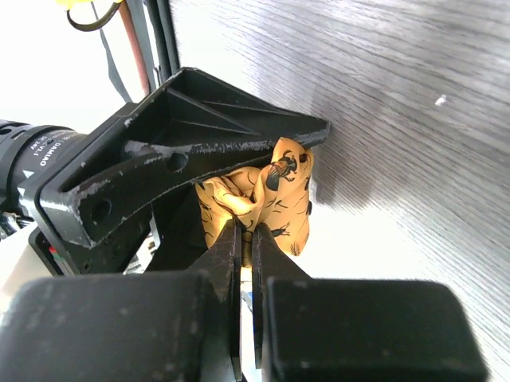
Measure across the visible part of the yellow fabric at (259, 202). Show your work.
True size ≈ 5.2 cm
Opposite edges: (202, 216), (308, 192)
Apparent size = sqrt((308 - 202)^2 + (216 - 192)^2) = 109 px
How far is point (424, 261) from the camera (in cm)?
13.9
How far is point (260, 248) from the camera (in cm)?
10.4
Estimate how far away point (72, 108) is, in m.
0.765
